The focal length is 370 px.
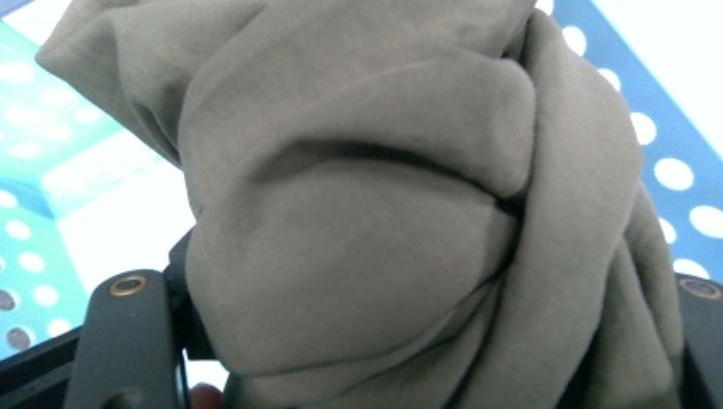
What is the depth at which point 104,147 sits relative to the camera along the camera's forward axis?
0.171 metres

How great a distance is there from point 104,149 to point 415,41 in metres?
0.168

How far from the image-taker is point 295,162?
65 mm

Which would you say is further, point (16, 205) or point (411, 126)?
point (16, 205)

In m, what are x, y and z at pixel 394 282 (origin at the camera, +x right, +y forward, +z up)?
(0.005, 0.060, -0.013)

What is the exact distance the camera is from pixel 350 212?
0.205 ft

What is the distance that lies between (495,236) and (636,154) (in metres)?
0.027

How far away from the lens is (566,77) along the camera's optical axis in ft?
0.203

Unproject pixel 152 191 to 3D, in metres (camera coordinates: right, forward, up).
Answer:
(-0.096, 0.169, 0.006)

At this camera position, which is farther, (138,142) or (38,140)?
(138,142)

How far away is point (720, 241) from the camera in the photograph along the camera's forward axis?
96 millimetres

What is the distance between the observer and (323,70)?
0.067 meters

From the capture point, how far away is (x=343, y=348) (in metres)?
0.062

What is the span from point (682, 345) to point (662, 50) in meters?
0.177

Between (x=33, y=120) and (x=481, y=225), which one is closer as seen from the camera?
(x=481, y=225)

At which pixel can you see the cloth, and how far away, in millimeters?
[384, 212], 62 millimeters

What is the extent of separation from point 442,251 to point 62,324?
0.155 metres

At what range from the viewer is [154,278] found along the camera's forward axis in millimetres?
80
